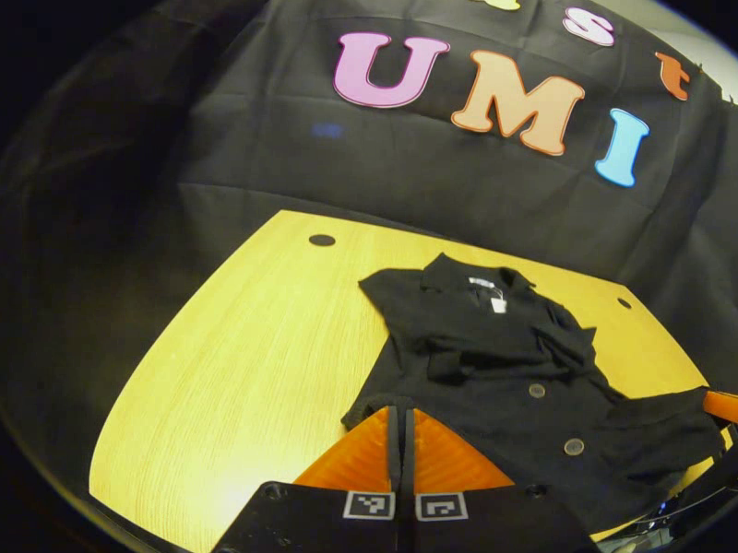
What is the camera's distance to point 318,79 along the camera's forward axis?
24.47 inches

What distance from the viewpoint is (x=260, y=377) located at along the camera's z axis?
0.857ft

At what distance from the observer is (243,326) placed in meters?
0.32

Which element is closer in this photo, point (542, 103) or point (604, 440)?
point (604, 440)

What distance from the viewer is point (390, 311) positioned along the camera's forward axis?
14.26 inches

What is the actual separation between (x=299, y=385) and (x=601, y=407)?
0.35 meters

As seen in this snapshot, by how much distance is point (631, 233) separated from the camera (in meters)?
0.65

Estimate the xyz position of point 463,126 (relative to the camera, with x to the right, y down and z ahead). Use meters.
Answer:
(0.224, -0.436, 0.622)

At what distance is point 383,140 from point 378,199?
186 millimetres

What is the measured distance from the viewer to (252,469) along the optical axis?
6.75 inches

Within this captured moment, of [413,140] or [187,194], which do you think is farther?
[187,194]

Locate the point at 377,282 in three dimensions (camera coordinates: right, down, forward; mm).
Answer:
(13, 10, 427)

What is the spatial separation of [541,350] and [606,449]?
6.47 inches

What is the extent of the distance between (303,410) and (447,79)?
2.673ft

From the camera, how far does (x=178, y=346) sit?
271 mm

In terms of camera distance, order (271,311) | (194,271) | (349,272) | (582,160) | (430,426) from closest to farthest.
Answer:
(430,426) < (271,311) < (349,272) < (582,160) < (194,271)

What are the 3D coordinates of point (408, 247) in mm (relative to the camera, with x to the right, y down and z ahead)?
(80, -68, 595)

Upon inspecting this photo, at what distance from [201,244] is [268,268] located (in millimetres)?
586

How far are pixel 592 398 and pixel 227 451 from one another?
40.0cm

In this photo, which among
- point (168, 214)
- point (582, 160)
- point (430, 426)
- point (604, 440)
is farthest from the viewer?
point (168, 214)

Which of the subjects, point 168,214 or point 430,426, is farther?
point 168,214

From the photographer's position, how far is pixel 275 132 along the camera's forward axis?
2.328 ft

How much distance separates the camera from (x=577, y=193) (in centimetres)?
63.8
